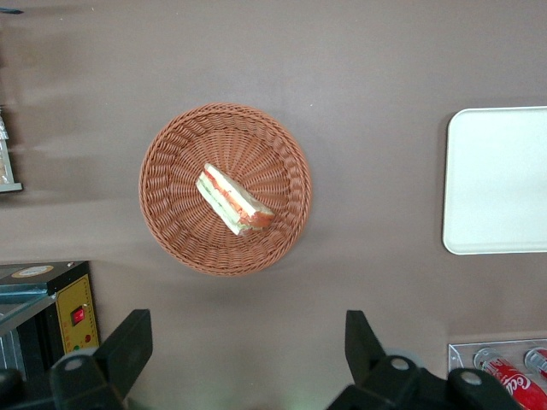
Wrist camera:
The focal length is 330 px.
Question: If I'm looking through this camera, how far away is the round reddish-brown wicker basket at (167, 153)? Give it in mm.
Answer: 573 mm

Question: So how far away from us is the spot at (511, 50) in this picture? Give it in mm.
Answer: 571 mm

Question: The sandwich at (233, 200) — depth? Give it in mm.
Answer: 515 mm

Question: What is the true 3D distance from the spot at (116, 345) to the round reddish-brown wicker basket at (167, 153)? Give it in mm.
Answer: 497 mm

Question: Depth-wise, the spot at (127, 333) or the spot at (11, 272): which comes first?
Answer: The spot at (127, 333)

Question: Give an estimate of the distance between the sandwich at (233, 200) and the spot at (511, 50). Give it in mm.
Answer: 543 mm

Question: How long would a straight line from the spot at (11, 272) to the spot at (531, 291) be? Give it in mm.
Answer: 965 mm

